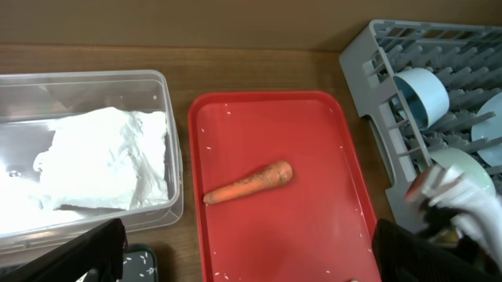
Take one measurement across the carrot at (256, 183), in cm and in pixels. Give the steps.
Physical span ≈ 13.7 cm
Endpoints: (210, 204), (291, 168)
Span in pixels = √((291 - 210)² + (204 - 168)²) = 89 px
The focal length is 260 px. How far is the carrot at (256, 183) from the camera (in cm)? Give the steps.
Distance from the camera = focal length · physical span / span in pixels = 260 · 13.7 / 89 = 40.0 cm
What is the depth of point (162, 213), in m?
0.370
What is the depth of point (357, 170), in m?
0.465
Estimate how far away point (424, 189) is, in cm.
19.9
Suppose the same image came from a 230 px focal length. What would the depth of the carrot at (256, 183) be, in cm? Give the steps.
Distance from the camera = focal length · physical span / span in pixels = 230 · 13.7 / 89 = 35.4 cm
